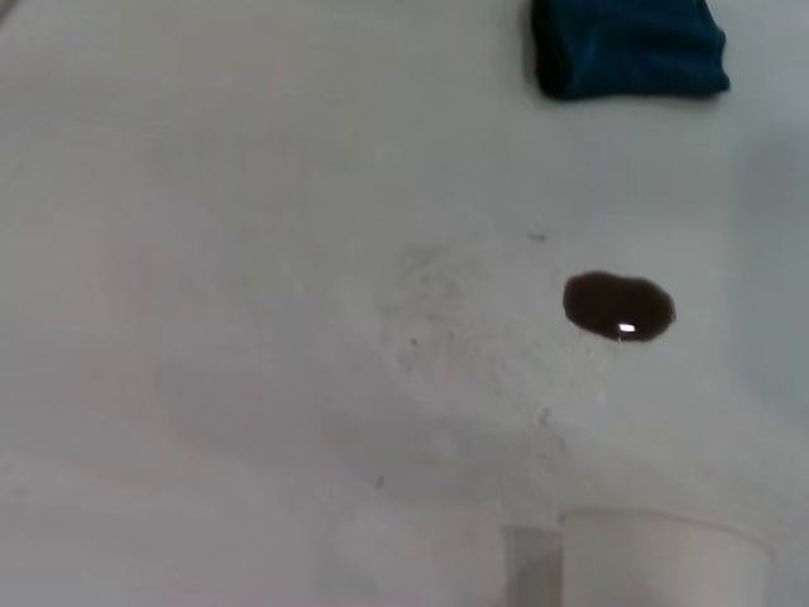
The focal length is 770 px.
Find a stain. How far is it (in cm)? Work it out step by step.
Position in the image: (618, 307)
Endpoints: (562, 298), (676, 317)
Size in pixels = sqrt((676 - 562)^2 + (317 - 298)^2) = 116 px
Actual size: about 5.4 cm
Depth = focal length * actual size / size in pixels = 770 * 5.4 / 116 = 35.8 cm
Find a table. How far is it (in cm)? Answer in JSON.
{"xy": [254, 253], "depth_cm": 37.1}
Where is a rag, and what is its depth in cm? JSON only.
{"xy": [628, 48], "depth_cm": 43.6}
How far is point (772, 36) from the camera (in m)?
0.474
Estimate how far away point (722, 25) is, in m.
0.474
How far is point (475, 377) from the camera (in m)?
0.344
